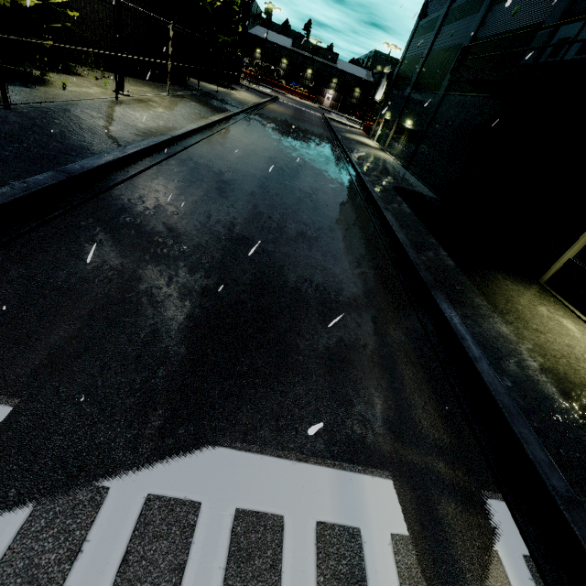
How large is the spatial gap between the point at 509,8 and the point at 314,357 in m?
22.7

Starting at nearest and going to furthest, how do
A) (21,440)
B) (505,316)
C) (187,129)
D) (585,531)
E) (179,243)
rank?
(21,440), (585,531), (179,243), (505,316), (187,129)

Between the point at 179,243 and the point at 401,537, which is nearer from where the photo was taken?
the point at 401,537

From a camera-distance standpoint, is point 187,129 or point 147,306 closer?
point 147,306

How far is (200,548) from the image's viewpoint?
2156 millimetres

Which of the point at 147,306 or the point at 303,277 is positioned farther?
the point at 303,277

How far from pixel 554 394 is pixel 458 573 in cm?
436

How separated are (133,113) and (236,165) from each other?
5.12 meters

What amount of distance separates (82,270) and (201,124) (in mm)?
10677

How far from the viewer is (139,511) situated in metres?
2.21

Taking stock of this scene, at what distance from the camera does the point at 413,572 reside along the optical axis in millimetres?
2439

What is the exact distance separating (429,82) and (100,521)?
30272mm

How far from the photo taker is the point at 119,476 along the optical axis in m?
2.34

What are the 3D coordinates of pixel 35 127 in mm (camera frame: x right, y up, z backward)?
(-6484, 4158, -7371)

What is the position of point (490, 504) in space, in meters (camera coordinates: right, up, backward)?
(2.11, -2.26, -3.13)

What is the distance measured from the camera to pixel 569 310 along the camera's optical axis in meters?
8.44

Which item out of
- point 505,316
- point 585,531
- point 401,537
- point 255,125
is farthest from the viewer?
point 255,125

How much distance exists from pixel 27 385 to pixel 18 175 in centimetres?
533

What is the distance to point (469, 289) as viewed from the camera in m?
7.95

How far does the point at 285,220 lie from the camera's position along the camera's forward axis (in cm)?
757

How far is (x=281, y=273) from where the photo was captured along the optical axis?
5.49 meters

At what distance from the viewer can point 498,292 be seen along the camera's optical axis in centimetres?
795

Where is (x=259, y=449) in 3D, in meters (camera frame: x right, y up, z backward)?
(-0.32, -1.52, -2.85)
